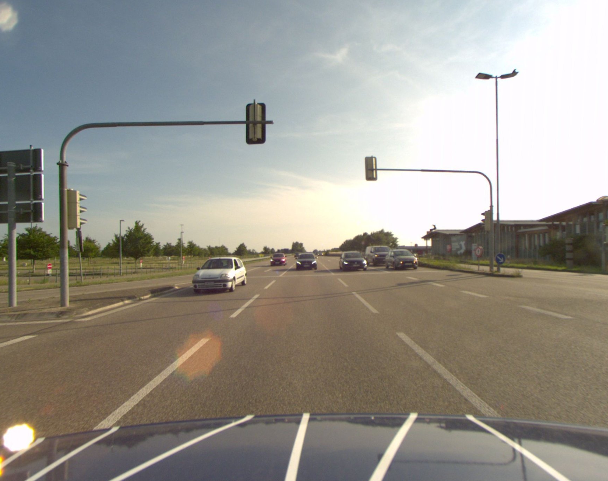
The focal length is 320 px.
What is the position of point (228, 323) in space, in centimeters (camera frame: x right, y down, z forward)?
(-181, 201, 759)

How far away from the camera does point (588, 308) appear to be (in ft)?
26.0

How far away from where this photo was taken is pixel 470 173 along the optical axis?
17.3 m

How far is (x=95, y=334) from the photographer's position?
6.87m

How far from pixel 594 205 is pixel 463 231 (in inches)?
1376

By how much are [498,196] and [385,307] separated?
459 inches

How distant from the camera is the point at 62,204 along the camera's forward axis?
9.15 metres

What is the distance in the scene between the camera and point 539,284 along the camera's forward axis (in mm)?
13025

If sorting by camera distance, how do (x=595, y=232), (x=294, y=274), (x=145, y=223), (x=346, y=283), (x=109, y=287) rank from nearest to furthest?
(x=346, y=283) < (x=109, y=287) < (x=294, y=274) < (x=595, y=232) < (x=145, y=223)

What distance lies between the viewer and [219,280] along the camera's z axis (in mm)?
12325

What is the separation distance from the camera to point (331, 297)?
11.2m

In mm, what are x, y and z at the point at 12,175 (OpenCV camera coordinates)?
(-8570, -1874, 9515)

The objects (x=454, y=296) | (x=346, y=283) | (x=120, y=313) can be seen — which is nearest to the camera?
(x=120, y=313)

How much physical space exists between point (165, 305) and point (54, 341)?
4.24 meters

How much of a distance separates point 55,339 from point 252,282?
37.4 ft

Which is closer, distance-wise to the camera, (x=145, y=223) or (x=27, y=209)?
(x=27, y=209)

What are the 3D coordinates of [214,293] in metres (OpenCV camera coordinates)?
(-3.73, 2.24, 13.23)

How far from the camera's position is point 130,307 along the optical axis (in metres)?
10.4

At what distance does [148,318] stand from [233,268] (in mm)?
5152

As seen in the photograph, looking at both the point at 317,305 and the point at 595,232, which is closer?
the point at 317,305

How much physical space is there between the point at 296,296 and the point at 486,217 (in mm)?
12319

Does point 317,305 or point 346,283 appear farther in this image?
point 346,283

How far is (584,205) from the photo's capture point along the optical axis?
42278mm
